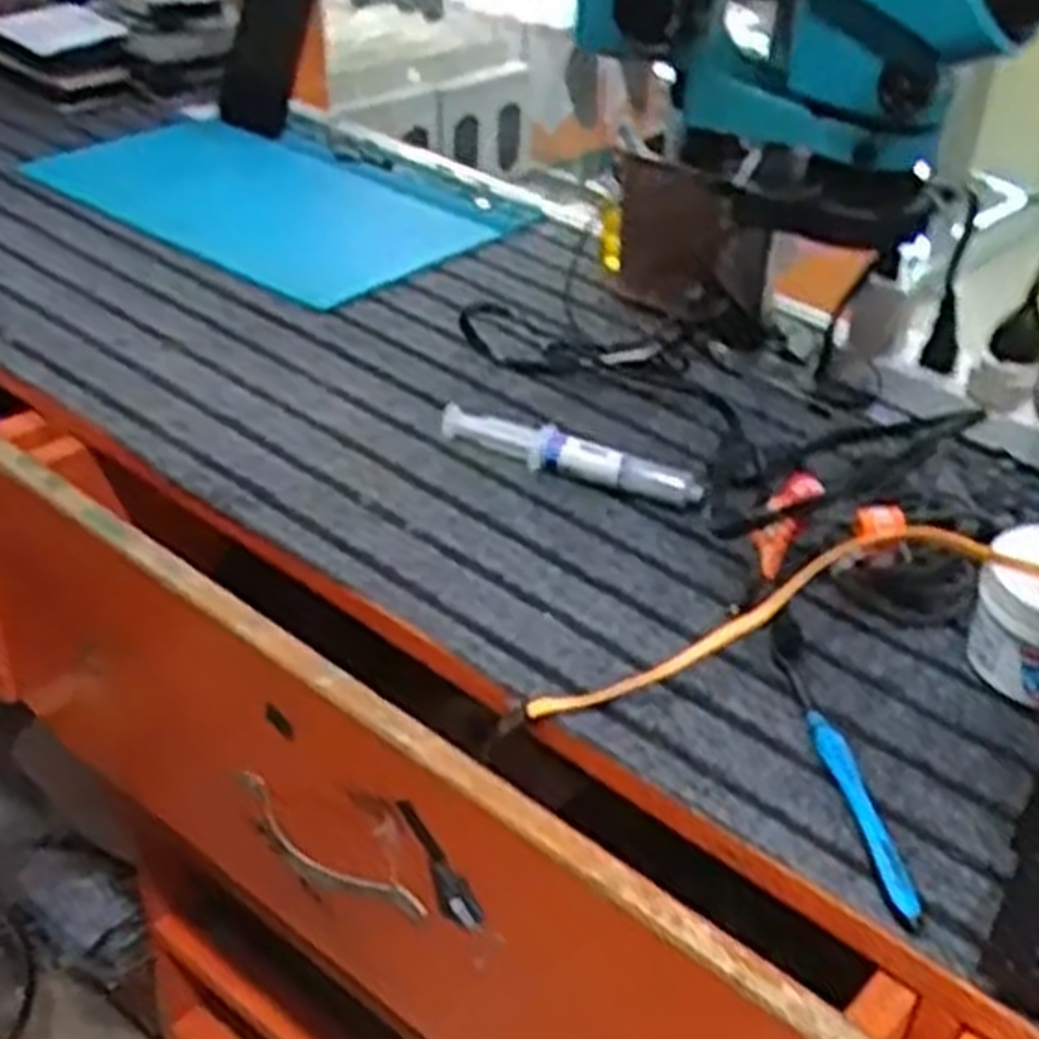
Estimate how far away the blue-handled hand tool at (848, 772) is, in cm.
57.7
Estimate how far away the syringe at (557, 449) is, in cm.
75.1
